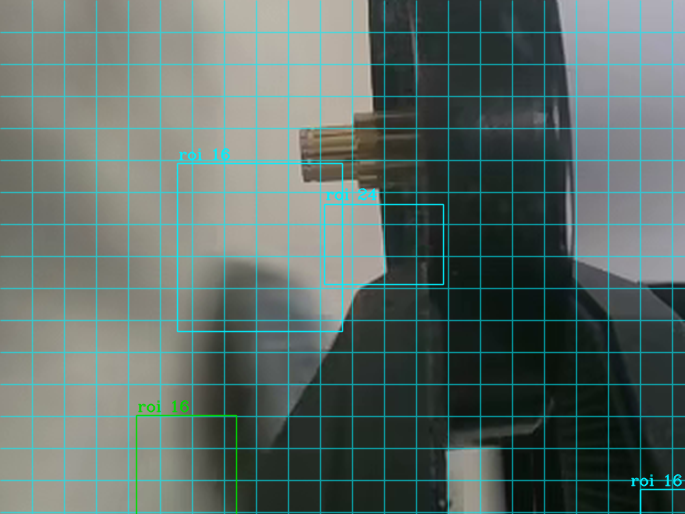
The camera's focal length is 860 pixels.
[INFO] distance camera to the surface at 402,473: 6.5 cm
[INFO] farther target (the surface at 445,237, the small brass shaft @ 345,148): the small brass shaft @ 345,148
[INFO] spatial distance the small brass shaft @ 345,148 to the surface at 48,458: 6.1 cm
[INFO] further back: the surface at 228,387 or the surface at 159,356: the surface at 228,387
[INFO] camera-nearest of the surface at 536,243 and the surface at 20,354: the surface at 536,243
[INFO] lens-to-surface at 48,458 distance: 12.5 cm
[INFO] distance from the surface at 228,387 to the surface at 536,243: 11.9 cm
